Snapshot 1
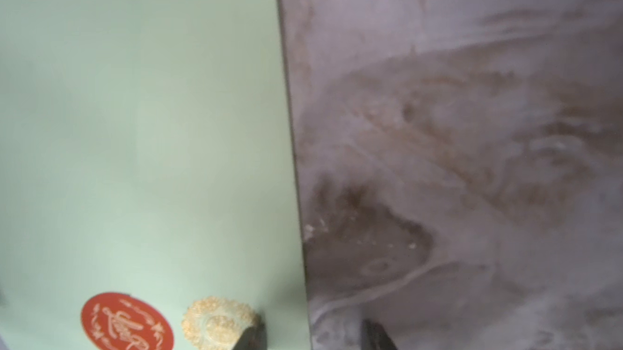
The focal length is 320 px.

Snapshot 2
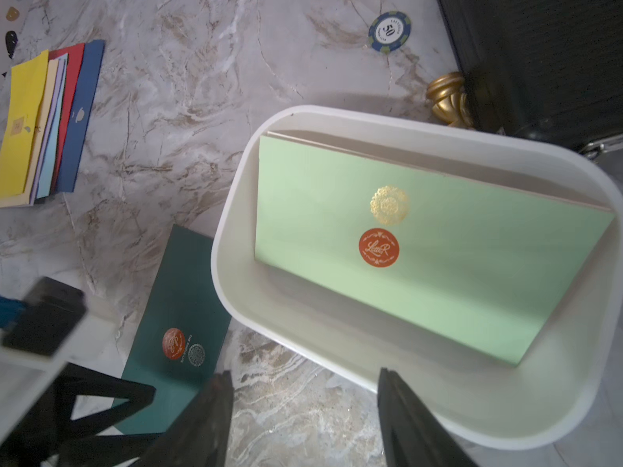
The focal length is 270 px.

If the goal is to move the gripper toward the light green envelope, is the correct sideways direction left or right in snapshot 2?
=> right
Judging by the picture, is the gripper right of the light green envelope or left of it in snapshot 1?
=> right
